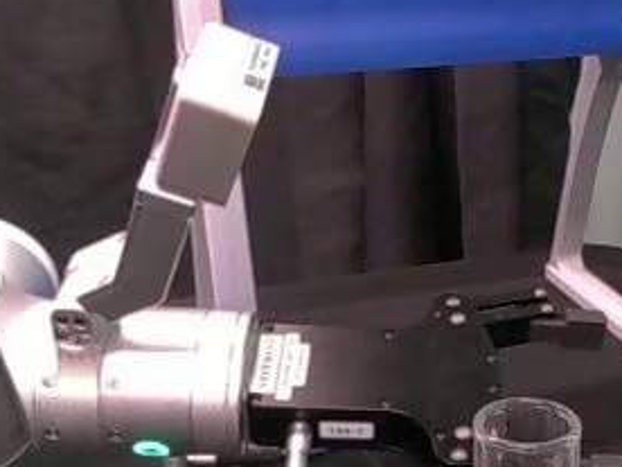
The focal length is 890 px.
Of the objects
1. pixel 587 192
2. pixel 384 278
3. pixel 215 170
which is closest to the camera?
pixel 215 170

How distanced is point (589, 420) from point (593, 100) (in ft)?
0.75

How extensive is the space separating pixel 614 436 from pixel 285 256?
0.72 metres

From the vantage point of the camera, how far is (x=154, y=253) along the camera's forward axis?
0.989ft

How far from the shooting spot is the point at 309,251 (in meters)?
1.16

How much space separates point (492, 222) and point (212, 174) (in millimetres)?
676

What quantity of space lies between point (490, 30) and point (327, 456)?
0.27 metres

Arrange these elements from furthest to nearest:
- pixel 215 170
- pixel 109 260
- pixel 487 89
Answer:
pixel 487 89 → pixel 109 260 → pixel 215 170

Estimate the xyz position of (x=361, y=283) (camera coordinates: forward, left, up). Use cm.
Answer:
(72.6, -4.3, -4.0)

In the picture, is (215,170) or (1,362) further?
(1,362)

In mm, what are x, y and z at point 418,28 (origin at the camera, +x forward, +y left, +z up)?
(511, -63, 119)

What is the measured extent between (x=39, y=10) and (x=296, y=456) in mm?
913

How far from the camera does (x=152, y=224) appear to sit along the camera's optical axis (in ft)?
0.95

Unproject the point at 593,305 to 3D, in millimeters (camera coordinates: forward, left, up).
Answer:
(646, -213, -55)

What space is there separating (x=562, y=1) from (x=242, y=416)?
0.33 metres

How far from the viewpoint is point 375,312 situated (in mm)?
673

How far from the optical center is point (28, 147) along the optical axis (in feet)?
3.83

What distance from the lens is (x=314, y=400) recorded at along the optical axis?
0.34m

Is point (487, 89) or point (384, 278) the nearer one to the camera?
point (384, 278)

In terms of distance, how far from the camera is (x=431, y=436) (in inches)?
12.82

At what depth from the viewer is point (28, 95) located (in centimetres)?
114.9

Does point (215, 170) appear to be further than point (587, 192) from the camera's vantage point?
No

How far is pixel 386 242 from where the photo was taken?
1.06 meters
